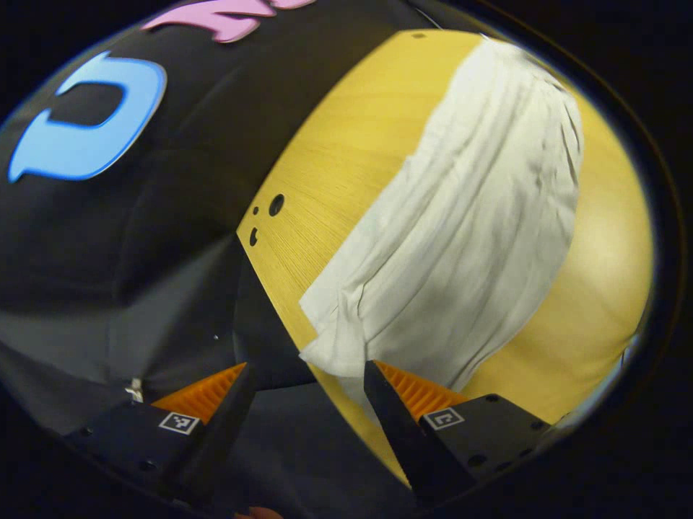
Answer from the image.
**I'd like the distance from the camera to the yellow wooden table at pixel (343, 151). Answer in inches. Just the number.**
15

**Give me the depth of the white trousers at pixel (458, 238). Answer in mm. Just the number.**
208

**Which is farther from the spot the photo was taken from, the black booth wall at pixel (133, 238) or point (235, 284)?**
point (235, 284)

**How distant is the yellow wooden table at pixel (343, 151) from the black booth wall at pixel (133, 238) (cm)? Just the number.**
46

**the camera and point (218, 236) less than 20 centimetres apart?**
no

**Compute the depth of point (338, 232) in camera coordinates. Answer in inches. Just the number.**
13

